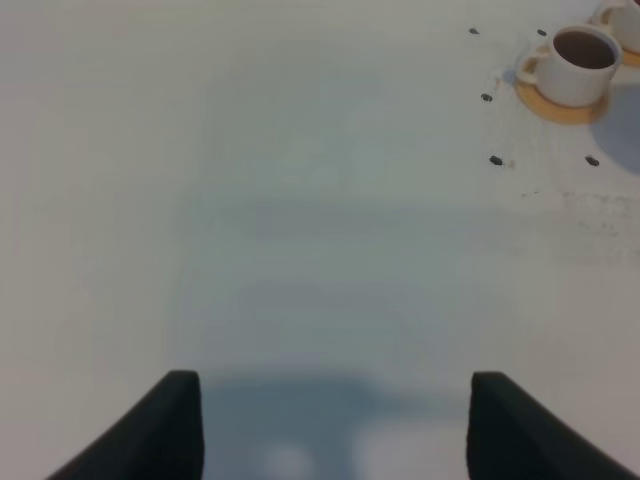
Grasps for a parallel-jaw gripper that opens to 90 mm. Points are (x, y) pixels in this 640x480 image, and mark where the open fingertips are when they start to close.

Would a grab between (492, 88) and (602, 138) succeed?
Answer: No

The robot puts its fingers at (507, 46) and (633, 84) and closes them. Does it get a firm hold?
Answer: Yes

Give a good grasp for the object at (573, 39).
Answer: [[520, 48], [624, 92]]

